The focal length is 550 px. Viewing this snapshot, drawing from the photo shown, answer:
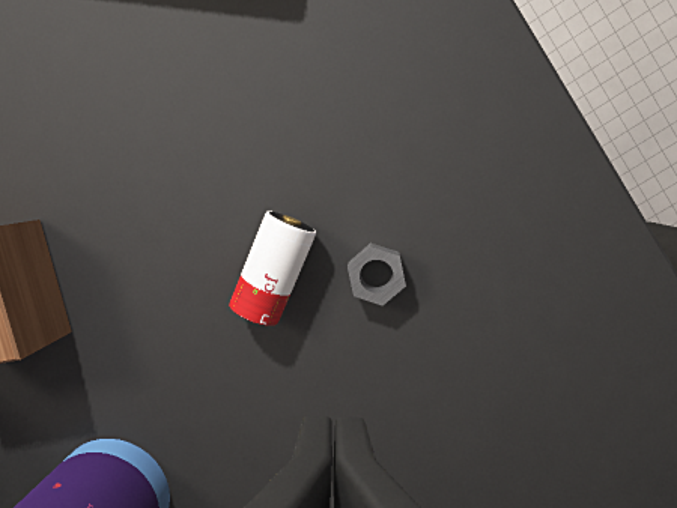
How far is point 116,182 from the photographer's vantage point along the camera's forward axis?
0.28m

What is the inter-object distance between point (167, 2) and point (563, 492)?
0.32m

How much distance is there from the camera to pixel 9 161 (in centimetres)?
28.4

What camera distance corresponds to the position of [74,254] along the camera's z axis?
290 mm

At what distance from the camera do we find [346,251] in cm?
28.0

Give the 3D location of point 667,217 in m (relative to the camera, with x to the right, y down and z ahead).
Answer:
(0.536, -0.060, 0.922)

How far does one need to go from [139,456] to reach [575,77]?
34.06 inches

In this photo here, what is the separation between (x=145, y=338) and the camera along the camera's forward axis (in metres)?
0.29

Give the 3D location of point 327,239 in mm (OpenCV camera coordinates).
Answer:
(-6, -7, 280)

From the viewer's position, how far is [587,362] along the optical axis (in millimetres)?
281

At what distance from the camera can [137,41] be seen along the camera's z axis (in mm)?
270

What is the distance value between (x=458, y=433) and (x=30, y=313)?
0.22 meters

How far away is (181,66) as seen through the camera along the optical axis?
27.1 cm
